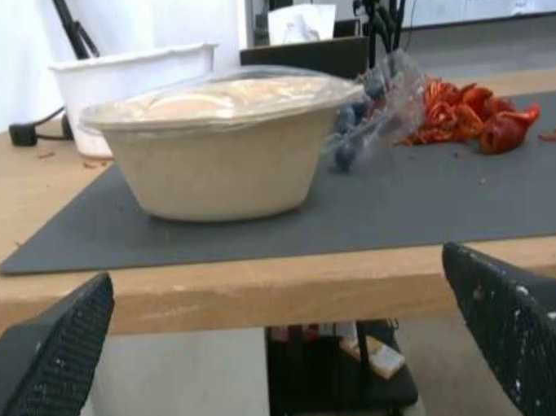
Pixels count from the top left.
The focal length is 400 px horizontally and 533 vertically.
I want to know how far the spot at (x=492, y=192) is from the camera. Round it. Roughly 31 cm from the viewpoint.
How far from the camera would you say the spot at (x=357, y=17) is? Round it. I'd say 228 cm.
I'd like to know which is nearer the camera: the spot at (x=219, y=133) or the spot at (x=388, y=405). The spot at (x=219, y=133).
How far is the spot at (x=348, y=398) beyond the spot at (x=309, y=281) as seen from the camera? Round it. The gap is 92 cm.
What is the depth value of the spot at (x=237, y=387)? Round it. The camera is 106 cm from the spot at (x=237, y=387).
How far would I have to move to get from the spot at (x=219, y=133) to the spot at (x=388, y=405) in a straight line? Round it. Best guess: 107 cm.
